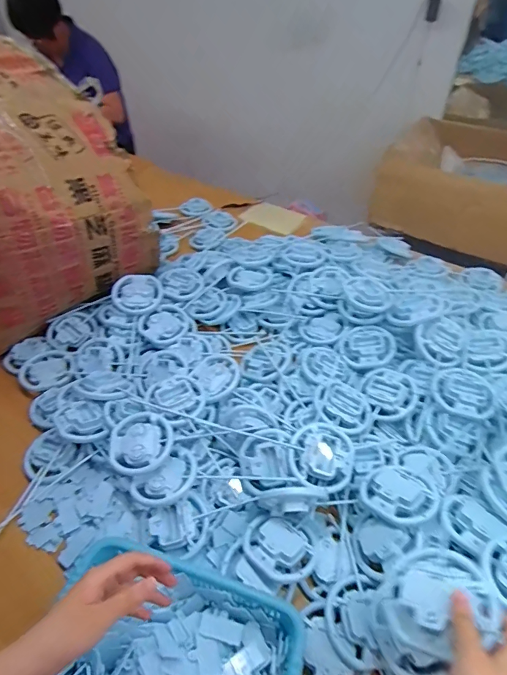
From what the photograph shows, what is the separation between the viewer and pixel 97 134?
98.9 centimetres

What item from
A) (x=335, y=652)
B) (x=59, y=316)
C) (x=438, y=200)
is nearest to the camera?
(x=335, y=652)

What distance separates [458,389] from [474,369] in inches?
3.53

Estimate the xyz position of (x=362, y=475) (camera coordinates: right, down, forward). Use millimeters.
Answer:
(168, 213, 630)

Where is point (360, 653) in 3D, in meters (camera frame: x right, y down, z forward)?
(0.130, 0.386, 0.500)

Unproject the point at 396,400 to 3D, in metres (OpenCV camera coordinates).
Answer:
(0.251, 0.111, 0.717)

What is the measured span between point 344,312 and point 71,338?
0.621 metres

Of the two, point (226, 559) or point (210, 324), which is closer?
point (226, 559)

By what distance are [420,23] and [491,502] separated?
1.682 m

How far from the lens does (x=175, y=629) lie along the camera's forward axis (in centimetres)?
50.5

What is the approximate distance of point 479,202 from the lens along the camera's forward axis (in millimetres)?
1368

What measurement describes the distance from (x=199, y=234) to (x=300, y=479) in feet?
2.985

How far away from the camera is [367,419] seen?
0.715m

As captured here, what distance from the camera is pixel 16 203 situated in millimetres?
793

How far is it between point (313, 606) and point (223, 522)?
162 millimetres

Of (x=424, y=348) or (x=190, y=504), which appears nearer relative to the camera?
(x=190, y=504)

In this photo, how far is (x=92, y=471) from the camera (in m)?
0.716

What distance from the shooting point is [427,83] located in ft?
5.360

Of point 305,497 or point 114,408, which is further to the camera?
point 114,408

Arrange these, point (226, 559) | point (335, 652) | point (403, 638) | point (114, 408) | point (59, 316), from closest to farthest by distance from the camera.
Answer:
point (403, 638) < point (335, 652) < point (226, 559) < point (114, 408) < point (59, 316)

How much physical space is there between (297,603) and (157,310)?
624 millimetres

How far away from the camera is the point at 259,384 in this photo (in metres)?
0.785

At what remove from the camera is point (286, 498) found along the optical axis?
570 millimetres
